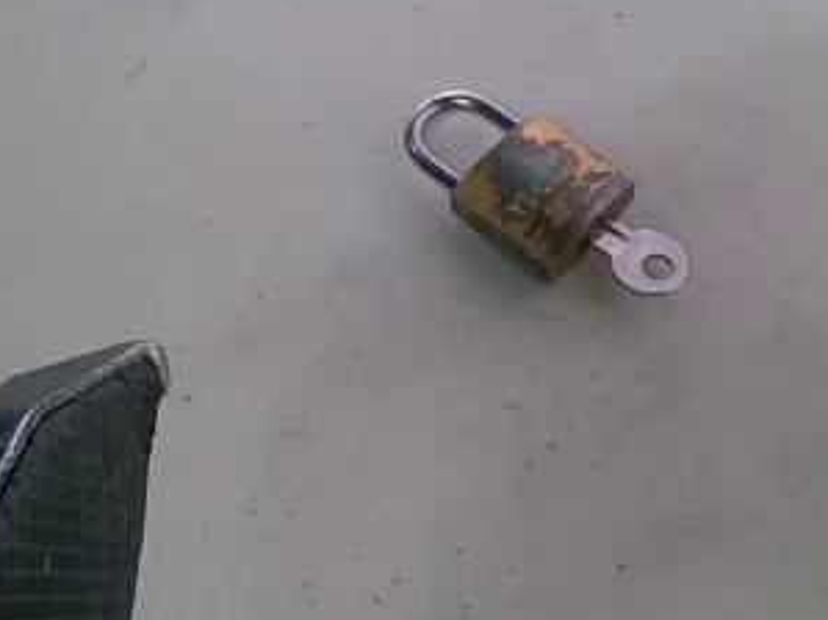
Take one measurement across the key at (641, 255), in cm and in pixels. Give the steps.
True size ≈ 1.6 cm
Opposite edges: (609, 222), (675, 289)
Size in the image = sqrt((675 - 609)^2 + (289 - 222)^2) = 94 px
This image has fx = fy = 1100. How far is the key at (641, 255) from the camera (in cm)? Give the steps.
Distance from the camera = focal length * true size / size in the image = 1100 * 1.6 / 94 = 18.7 cm
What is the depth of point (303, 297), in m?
0.192
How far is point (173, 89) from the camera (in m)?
0.218
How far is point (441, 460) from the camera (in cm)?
17.6
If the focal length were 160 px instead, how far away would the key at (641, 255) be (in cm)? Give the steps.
Distance from the camera = focal length * true size / size in the image = 160 * 1.6 / 94 = 2.7 cm
